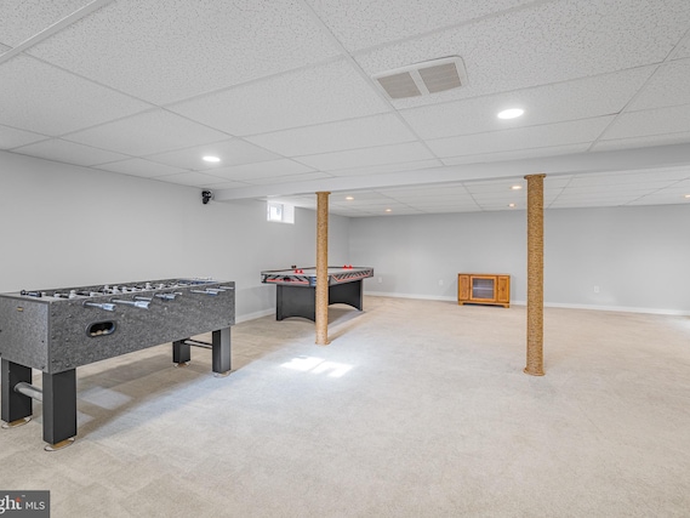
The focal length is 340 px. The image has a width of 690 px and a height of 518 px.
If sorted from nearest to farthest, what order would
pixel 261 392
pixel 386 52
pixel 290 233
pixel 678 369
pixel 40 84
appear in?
pixel 386 52 → pixel 40 84 → pixel 261 392 → pixel 678 369 → pixel 290 233

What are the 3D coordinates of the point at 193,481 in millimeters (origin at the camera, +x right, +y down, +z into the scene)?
(-856, 1258, 1943)

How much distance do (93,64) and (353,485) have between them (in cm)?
266

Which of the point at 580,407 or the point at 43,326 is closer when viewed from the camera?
the point at 43,326

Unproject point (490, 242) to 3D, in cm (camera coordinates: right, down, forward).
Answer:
(365, -42, 836)

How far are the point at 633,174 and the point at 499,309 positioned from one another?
13.1 feet

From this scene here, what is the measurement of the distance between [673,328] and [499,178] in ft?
15.6

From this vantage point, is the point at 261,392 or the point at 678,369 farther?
the point at 678,369

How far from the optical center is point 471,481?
1918 millimetres

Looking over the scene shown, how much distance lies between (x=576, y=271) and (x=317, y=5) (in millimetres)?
8313

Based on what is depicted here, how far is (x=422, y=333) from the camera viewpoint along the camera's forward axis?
17.7 ft

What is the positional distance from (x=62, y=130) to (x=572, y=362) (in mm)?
5627

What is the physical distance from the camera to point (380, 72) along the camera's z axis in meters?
1.85

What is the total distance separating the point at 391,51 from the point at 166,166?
3.37 meters

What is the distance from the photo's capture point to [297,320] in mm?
6300

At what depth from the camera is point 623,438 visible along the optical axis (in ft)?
7.66

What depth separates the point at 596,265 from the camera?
7.39 m

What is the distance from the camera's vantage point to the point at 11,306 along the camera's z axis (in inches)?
98.3

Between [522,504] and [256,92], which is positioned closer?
[522,504]

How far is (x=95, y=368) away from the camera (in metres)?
3.82

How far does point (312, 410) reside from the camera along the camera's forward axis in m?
2.78

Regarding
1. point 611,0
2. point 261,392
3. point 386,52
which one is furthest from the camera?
point 261,392

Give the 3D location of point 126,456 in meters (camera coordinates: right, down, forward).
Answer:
(-1.38, 1.25, 2.18)
